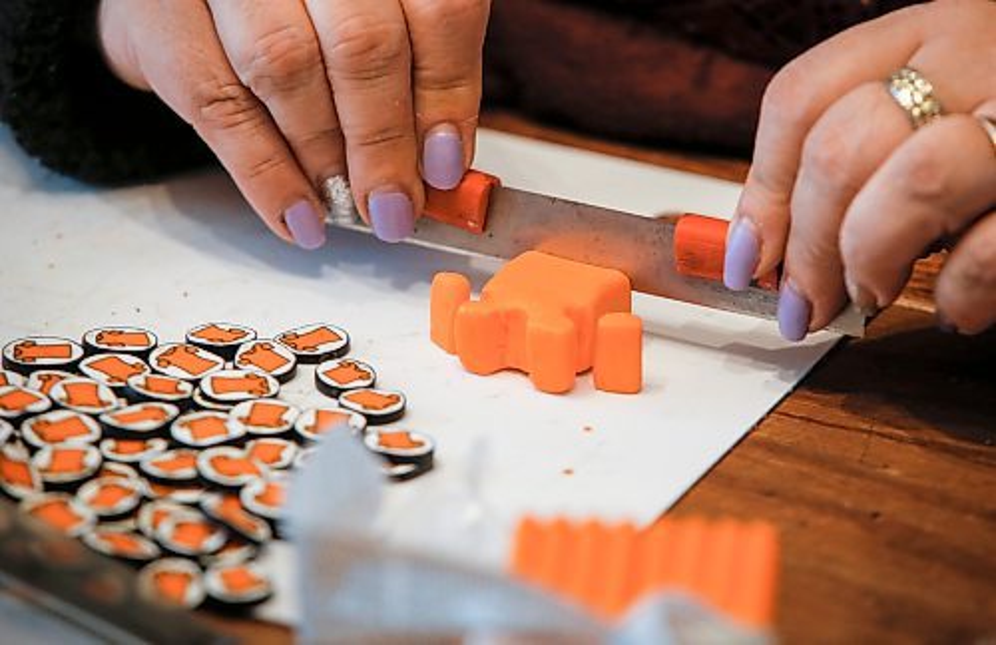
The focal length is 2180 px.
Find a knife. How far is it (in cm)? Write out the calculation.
Pixel: (586, 241)
Opposite edges: (331, 186), (861, 317)
Apparent span = sqrt((861 - 331)^2 + (317 - 186)^2) = 546 px
Actual span ≈ 13.4 cm
Distance from the camera = focal length * actual span / apparent span = 2180 * 13.4 / 546 = 53.5 cm
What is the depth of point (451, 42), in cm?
53.9
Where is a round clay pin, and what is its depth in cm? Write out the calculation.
Pixel: (240, 387)
Opposite edges: (202, 387), (279, 385)
Apparent span = sqrt((279 - 202)^2 + (387 - 385)^2) = 77 px
Actual span ≈ 1.8 cm
Distance from the camera = focal length * actual span / apparent span = 2180 * 1.8 / 77 = 51.0 cm
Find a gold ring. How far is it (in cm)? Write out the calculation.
Pixel: (915, 96)
Opposite edges: (897, 72), (931, 120)
Apparent span = sqrt((931 - 897)^2 + (120 - 72)^2) = 59 px
Actual span ≈ 1.3 cm
Distance from the camera = focal length * actual span / apparent span = 2180 * 1.3 / 59 = 48.0 cm
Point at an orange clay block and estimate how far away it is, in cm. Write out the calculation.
Pixel: (652, 564)
Opposite edges: (512, 556), (775, 572)
Apparent span = sqrt((775 - 512)^2 + (572 - 556)^2) = 263 px
Actual span ≈ 4.9 cm
Distance from the camera = focal length * actual span / apparent span = 2180 * 4.9 / 263 = 40.6 cm
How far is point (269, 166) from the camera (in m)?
0.55
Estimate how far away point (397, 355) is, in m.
0.52
